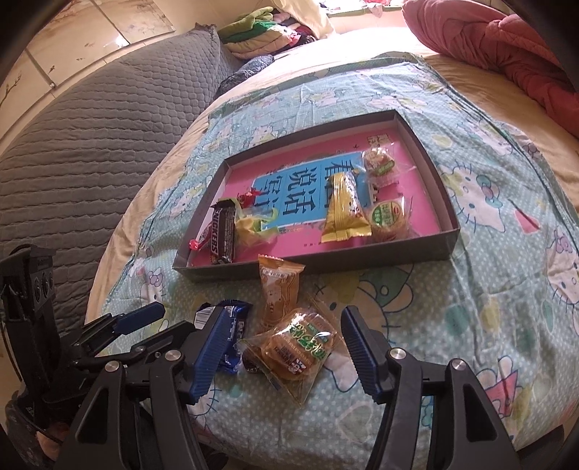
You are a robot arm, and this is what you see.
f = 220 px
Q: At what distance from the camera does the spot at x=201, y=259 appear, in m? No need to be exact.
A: 0.27 m
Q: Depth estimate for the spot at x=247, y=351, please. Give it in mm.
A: 169 mm
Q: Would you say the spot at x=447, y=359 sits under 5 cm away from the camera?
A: Nope
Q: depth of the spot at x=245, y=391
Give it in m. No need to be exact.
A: 0.16 m
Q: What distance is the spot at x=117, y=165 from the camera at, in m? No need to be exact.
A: 0.54 m
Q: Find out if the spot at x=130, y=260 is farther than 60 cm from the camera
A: Nope
